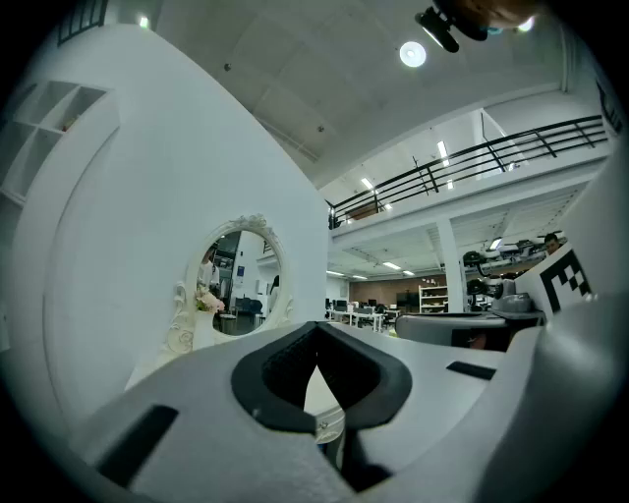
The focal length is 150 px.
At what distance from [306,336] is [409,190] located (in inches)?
134.79

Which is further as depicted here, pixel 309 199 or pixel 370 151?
pixel 370 151

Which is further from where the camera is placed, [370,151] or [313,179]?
[313,179]

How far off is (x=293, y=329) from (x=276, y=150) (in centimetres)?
128.4

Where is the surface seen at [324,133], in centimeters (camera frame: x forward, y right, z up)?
(365.2, 32.7, 337.4)

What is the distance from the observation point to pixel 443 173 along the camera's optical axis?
84.86 inches

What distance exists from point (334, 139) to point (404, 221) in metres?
3.291

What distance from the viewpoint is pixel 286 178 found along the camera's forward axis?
1037 mm

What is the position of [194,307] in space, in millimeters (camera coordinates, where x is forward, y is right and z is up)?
(506, -508, -251)

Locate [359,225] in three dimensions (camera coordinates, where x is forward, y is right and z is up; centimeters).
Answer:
(294.2, 93.6, 48.6)

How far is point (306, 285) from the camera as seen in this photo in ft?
3.169

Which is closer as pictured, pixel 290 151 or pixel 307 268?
pixel 307 268

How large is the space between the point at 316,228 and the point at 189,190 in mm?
876

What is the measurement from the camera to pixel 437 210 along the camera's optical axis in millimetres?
1929

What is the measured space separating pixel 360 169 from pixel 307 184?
4.040 metres

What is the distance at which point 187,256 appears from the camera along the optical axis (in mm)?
533

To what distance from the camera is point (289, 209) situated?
984 millimetres

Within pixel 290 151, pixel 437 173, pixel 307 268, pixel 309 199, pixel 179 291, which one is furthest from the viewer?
pixel 290 151

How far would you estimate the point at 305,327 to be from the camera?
9.6 cm

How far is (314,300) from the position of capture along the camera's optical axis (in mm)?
1004

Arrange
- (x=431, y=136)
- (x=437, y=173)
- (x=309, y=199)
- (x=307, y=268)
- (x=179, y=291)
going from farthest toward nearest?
1. (x=431, y=136)
2. (x=437, y=173)
3. (x=309, y=199)
4. (x=307, y=268)
5. (x=179, y=291)

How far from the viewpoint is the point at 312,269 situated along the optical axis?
3.392 ft

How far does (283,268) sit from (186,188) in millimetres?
673
